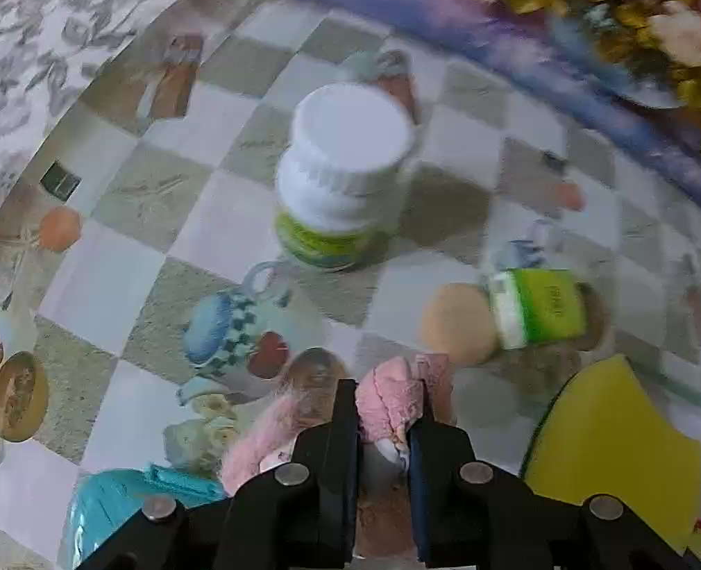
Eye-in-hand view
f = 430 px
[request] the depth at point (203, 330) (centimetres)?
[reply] Approx. 22.8cm
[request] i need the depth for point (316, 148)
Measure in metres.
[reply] Approx. 0.161m
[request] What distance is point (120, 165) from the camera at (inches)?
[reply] Approx. 9.7in
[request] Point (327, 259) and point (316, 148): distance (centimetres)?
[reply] Approx. 7.8cm
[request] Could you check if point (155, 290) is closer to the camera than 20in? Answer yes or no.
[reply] Yes
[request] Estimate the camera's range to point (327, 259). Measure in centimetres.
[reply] Approx. 22.7cm
